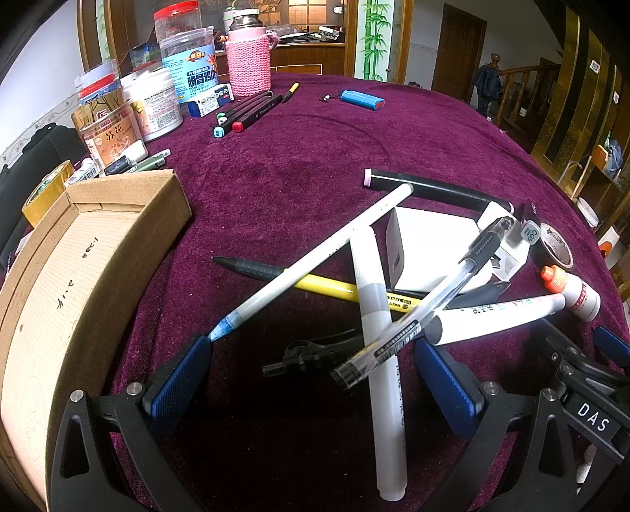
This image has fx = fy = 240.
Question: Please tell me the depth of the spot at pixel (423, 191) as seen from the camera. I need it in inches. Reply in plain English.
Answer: Measured from the camera, the spot at pixel (423, 191) is 6.8 inches away.

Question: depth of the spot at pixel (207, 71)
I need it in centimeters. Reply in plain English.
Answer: The spot at pixel (207, 71) sits 28.7 centimeters from the camera.

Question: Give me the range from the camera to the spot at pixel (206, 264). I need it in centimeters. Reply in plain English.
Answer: The spot at pixel (206, 264) appears at a camera distance of 13.9 centimeters.

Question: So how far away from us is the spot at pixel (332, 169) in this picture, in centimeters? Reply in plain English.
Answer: The distance between the lens and the spot at pixel (332, 169) is 20.0 centimeters.

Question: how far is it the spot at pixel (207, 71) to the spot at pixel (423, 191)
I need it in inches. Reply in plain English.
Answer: In the real scene, the spot at pixel (207, 71) and the spot at pixel (423, 191) are separated by 15.8 inches, point to point.

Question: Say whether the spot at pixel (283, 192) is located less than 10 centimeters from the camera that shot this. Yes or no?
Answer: No

